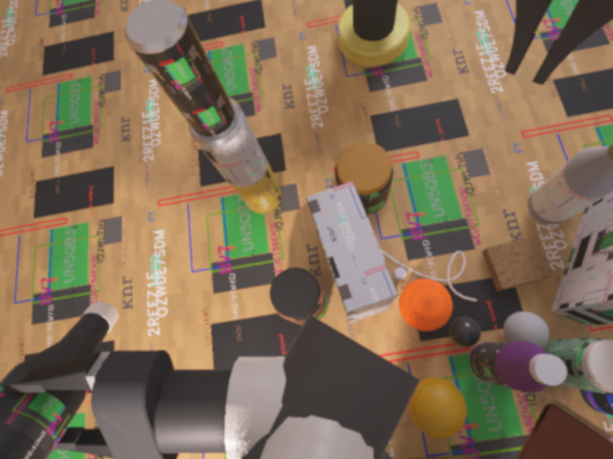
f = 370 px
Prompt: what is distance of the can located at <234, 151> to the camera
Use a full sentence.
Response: The camera's distance to the can located at <234, 151> comes out to 45.0 cm.

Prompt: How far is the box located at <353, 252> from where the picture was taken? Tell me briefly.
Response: The box located at <353, 252> sits 42.0 cm from the camera.

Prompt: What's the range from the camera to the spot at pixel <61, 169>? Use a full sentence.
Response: The camera sees the spot at pixel <61, 169> at a depth of 74.0 cm.

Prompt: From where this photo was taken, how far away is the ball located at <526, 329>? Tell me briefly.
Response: The depth of the ball located at <526, 329> is 49.8 cm.

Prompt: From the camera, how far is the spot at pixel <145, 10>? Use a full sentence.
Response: The range from the camera to the spot at pixel <145, 10> is 31.3 cm.

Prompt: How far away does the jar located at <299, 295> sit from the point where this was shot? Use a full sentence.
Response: The range from the camera to the jar located at <299, 295> is 48.2 cm.

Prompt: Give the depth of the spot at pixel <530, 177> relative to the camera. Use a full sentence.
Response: The camera is separated from the spot at pixel <530, 177> by 61.6 cm.

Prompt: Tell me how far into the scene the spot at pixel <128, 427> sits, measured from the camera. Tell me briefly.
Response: The spot at pixel <128, 427> sits 25.4 cm from the camera.

